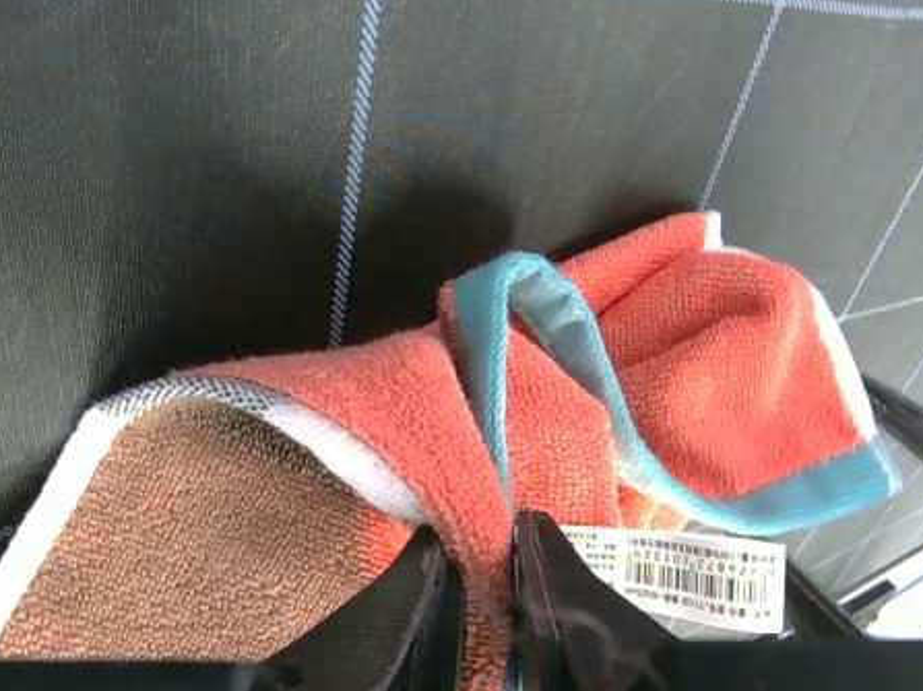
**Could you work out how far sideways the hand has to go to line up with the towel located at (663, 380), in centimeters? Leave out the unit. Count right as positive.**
3.9

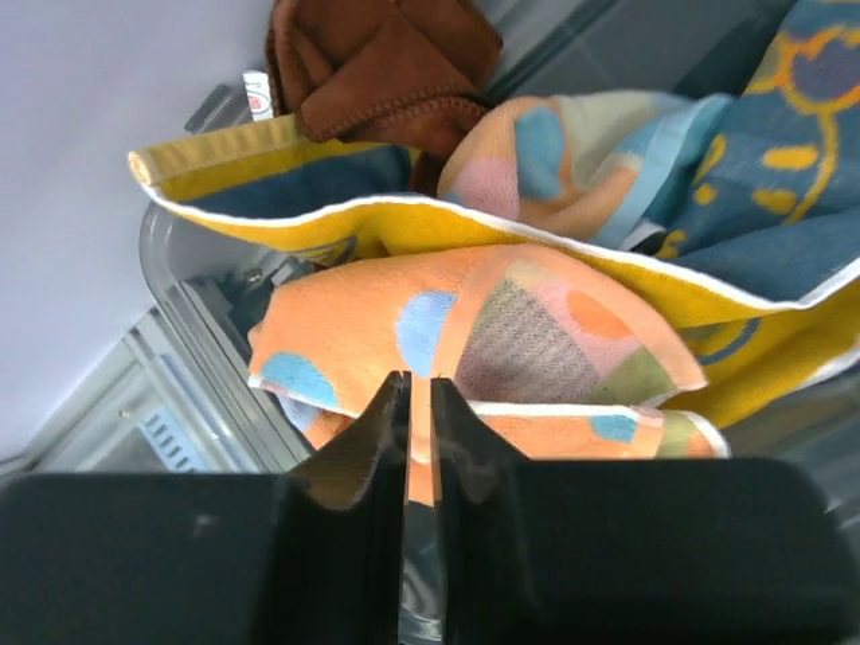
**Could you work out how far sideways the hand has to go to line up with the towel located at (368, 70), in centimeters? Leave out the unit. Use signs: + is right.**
-2.5

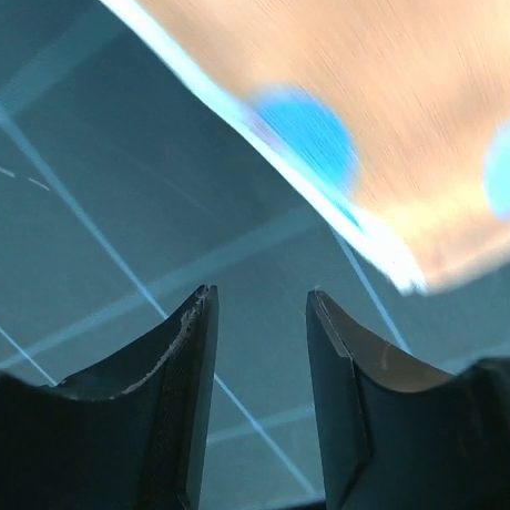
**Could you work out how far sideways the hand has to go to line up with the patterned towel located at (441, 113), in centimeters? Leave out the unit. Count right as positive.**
6.4

